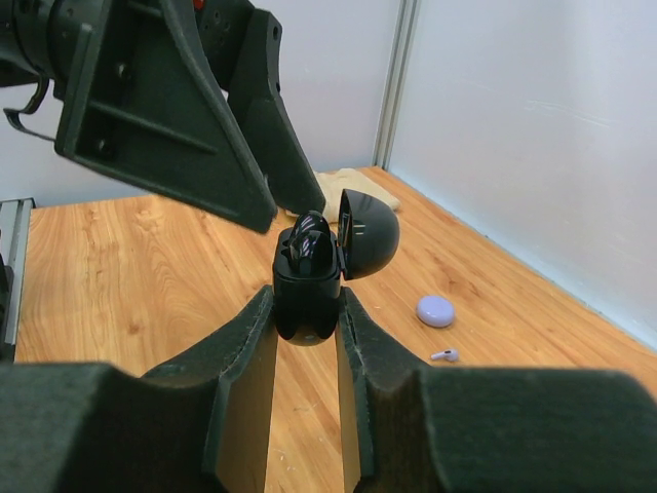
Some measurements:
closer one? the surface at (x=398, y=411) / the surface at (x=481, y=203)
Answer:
The surface at (x=398, y=411)
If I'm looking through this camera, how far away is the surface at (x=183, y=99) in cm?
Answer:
Approximately 15.0 cm
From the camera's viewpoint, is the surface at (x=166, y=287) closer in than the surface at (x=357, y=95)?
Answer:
Yes
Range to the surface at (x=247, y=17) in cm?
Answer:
Approximately 22.0 cm
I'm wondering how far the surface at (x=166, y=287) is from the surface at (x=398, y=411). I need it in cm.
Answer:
Approximately 53.5 cm
